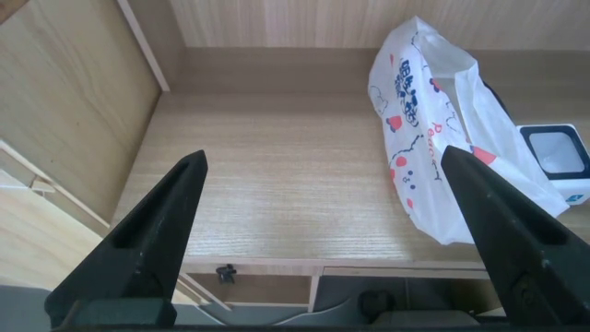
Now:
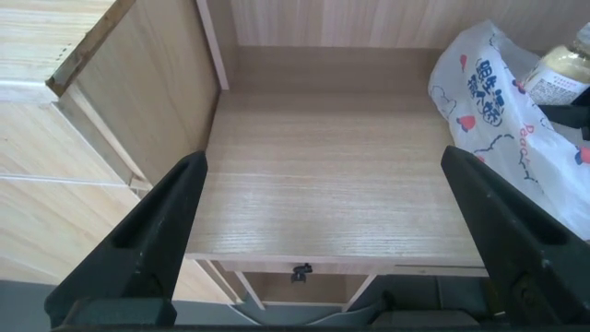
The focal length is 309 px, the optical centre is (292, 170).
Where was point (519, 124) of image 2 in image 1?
[427, 125]
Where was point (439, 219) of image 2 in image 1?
[360, 220]
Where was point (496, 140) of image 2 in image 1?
[415, 140]
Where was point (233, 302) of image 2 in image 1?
[197, 302]
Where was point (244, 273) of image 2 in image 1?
[188, 274]
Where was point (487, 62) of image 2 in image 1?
[407, 61]
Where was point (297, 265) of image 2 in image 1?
[220, 265]
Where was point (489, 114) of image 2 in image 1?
[409, 114]
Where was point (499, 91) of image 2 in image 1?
[413, 91]
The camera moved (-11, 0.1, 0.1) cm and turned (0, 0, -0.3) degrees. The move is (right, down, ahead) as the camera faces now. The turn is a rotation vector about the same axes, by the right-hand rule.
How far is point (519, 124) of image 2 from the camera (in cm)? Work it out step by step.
Same point in image 1: (427, 125)
Lens distortion: small
With the camera's turn undone = (427, 125) rotated by (0, 0, 0.3) degrees = (427, 126)
Disparity in x = 427 − 519 = -92 px
Pixels from centre = 427 − 292 = 135 px
Depth = (focal length × move right − pixels from centre × move ahead) / disparity = (309 × (-11) − 135 × 0.1) / (-92) = (-3399 − 13.5) / (-92) = -3412.5 / (-92) = 37.1 cm
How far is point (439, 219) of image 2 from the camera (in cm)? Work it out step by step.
Same point in image 1: (360, 220)
Lens distortion: small
With the camera's turn undone = (360, 220) rotated by (0, 0, 0.3) degrees = (360, 220)
Disparity in x = 360 − 439 = -79 px
Pixels from centre = 360 − 292 = 68 px
Depth = (focal length × move right − pixels from centre × move ahead) / disparity = (309 × (-11) − 68 × 0.1) / (-79) = (-3399 − 6.8) / (-79) = -3405.8 / (-79) = 43.1 cm
